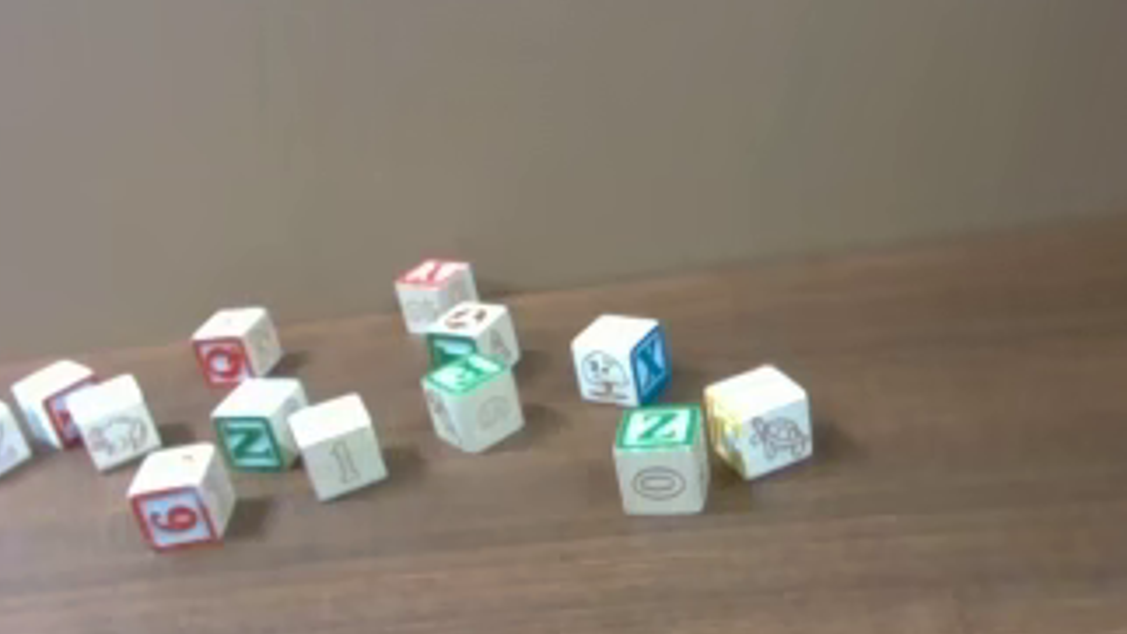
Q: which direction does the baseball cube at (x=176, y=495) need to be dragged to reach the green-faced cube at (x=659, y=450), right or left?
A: Right
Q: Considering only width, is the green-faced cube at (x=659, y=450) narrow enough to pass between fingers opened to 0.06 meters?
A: Yes
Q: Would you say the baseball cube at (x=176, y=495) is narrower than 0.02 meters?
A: No
